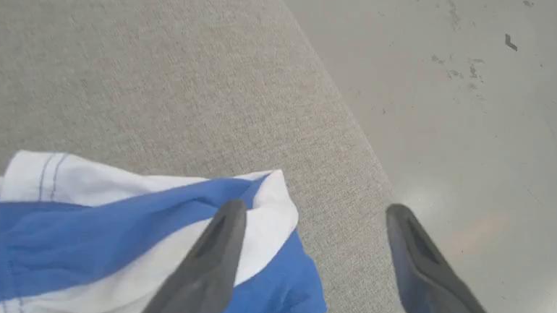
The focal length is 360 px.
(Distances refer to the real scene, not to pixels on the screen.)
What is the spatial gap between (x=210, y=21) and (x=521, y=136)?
2.960 feet

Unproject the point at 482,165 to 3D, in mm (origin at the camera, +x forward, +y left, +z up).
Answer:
(792, -471, -21)

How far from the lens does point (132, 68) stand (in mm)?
219

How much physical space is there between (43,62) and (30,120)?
0.036 m

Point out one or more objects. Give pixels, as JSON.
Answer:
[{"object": "garment", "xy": [56, 245]}, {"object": "floor", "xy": [526, 100]}]

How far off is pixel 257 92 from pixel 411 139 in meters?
0.600

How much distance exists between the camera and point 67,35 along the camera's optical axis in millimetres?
214

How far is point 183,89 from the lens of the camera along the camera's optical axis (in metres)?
0.225

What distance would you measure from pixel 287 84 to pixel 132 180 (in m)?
0.128

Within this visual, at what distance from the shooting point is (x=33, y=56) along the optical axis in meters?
0.201

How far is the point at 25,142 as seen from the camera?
0.181 meters

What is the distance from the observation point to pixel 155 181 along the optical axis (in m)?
0.193

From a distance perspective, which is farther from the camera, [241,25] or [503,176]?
[503,176]

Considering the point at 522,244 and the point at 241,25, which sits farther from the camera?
the point at 522,244

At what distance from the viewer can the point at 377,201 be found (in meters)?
0.260

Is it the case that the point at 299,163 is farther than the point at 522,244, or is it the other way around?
the point at 522,244

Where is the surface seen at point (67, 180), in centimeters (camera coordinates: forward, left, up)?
(17.9, 10.2, -1.2)

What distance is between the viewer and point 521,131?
2.865 feet
